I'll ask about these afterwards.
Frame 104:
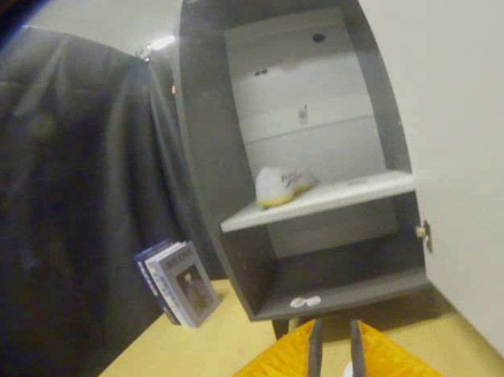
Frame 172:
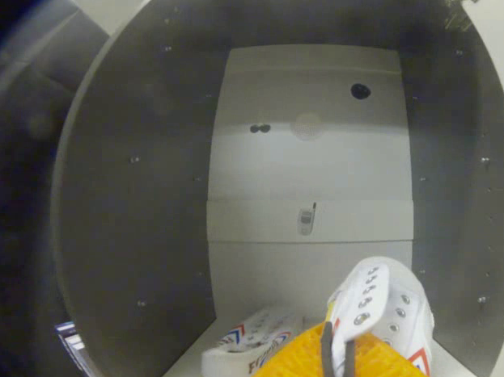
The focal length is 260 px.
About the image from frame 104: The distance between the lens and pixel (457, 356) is 0.259 m.
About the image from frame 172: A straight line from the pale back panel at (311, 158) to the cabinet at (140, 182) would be 0.267 m long.
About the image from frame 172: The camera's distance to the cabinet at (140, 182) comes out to 0.267 m.
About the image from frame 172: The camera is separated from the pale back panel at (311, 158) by 0.419 m.
